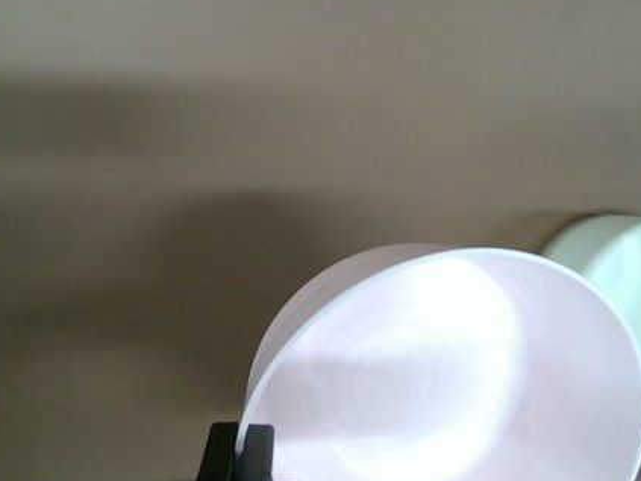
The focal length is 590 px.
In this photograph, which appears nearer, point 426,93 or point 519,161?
point 426,93

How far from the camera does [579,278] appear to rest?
16.7 cm

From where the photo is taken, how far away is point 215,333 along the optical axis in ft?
1.005

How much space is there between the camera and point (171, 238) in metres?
0.281

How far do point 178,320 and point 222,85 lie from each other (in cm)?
11.9

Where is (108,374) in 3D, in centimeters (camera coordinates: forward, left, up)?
(29.1, 10.8, -6.8)

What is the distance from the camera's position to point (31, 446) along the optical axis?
0.288 metres

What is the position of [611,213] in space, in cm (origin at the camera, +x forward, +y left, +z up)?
(38.4, -18.3, 1.7)

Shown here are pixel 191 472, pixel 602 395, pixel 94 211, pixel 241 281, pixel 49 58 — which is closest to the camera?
pixel 602 395

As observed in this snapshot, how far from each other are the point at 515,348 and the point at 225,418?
0.178 m

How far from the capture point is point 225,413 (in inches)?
12.76

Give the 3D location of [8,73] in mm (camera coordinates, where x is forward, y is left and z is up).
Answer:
(231, 129, 69)

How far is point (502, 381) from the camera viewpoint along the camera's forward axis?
0.698ft

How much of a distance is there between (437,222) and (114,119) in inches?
7.15

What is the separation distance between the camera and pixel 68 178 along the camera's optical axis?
0.832ft

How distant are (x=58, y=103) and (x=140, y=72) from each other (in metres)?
0.037

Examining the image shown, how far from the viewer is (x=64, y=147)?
0.817ft

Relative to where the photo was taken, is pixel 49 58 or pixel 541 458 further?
pixel 49 58

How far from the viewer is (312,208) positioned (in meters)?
0.304

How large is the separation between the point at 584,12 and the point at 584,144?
0.245ft

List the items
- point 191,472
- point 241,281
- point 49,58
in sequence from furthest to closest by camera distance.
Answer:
point 191,472, point 241,281, point 49,58

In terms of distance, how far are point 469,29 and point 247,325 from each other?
191mm

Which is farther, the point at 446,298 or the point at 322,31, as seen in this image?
the point at 322,31
